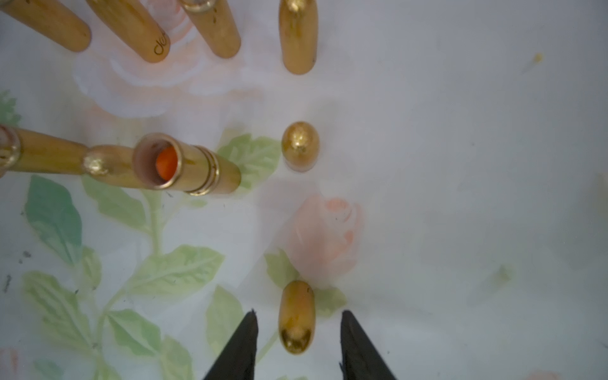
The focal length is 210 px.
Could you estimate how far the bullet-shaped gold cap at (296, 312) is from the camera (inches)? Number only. 3.9
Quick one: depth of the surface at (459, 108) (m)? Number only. 0.119
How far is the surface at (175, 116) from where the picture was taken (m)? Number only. 0.123
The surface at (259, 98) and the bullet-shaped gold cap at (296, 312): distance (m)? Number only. 0.107
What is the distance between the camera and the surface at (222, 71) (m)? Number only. 0.122
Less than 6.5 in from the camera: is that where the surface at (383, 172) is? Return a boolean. true
